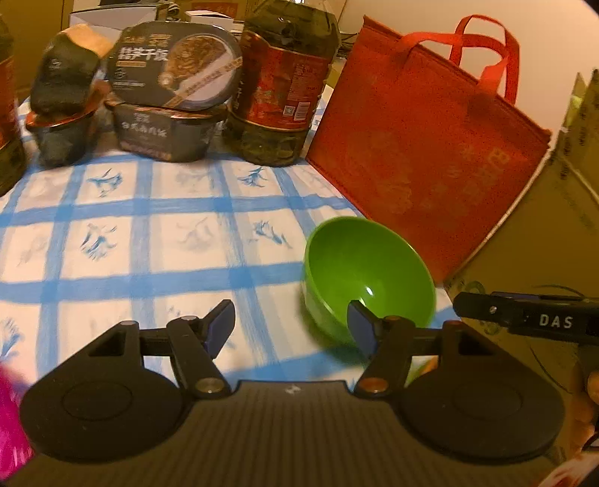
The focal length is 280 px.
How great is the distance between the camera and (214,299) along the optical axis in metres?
0.277

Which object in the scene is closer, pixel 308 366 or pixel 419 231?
pixel 308 366

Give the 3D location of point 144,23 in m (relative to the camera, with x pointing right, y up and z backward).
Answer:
(-0.217, 0.314, -0.274)

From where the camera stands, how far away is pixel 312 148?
0.495 m

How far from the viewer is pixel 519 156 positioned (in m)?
0.234

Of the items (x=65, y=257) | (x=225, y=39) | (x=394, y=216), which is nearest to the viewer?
(x=65, y=257)

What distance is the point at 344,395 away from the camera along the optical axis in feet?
0.187

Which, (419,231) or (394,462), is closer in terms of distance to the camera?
(394,462)

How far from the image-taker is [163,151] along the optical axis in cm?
38.1

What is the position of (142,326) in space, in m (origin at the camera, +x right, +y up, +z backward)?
(-0.145, -0.086, -0.232)

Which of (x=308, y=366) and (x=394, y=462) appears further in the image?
(x=308, y=366)

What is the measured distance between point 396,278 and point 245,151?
31.4 cm

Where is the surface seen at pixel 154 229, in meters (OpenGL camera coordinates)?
(-0.166, 0.009, -0.309)

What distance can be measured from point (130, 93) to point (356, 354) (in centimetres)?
45.9

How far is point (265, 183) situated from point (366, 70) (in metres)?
0.236

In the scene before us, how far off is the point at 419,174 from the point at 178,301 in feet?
1.107

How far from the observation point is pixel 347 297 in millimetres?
318

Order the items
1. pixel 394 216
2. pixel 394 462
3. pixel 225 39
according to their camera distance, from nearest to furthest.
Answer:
1. pixel 394 462
2. pixel 225 39
3. pixel 394 216

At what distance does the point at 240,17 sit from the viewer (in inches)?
39.39

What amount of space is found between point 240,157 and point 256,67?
6.29 inches

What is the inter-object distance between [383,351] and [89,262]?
1.012ft

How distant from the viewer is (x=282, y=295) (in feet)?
1.002

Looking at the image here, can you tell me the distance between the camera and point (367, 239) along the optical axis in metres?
0.318
